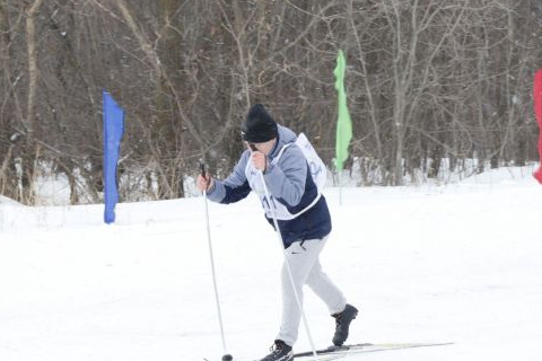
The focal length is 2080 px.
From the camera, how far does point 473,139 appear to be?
4081 centimetres

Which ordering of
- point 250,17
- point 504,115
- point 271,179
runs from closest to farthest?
point 271,179 < point 250,17 < point 504,115

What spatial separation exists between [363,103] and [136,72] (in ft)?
15.0

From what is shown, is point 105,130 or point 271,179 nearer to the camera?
point 271,179

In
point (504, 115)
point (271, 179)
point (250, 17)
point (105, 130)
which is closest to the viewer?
point (271, 179)

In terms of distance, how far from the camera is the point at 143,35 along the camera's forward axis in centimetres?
3572

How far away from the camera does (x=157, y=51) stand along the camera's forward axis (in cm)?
3644

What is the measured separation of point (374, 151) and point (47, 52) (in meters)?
6.64

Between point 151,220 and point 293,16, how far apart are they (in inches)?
611

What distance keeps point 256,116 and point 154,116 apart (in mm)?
24189

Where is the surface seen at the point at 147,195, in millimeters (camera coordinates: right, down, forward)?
(-1958, 241, 32837)

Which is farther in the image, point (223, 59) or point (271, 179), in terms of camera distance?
point (223, 59)

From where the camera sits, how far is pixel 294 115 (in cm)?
3911

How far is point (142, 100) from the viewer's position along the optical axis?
38824 mm

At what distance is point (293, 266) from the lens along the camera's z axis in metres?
12.4

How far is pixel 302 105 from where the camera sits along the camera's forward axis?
126ft

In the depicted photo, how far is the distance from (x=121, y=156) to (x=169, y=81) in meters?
2.44

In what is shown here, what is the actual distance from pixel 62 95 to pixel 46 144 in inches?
98.9

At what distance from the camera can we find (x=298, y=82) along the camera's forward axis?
38.3m

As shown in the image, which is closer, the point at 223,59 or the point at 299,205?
the point at 299,205

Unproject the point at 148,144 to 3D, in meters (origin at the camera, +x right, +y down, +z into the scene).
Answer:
(-2.17, -0.63, 36.75)

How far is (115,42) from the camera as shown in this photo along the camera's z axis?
38.3 m

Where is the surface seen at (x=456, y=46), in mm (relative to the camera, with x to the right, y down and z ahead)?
(3296, -2375, 36976)
